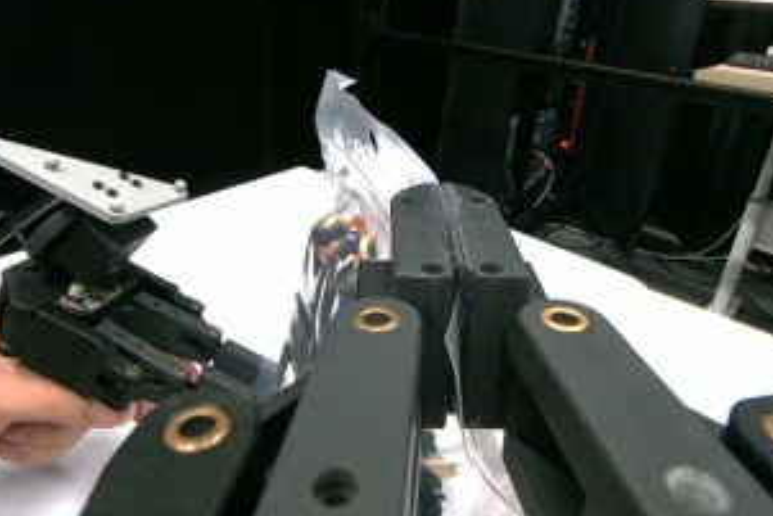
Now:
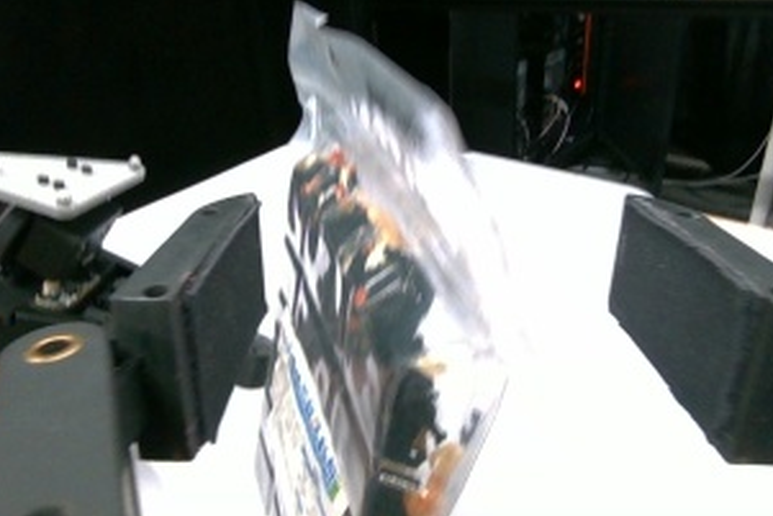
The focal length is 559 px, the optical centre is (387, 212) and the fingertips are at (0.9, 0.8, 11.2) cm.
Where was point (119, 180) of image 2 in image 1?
[166, 199]
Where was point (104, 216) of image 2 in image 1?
[143, 231]
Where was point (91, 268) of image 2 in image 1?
[115, 279]
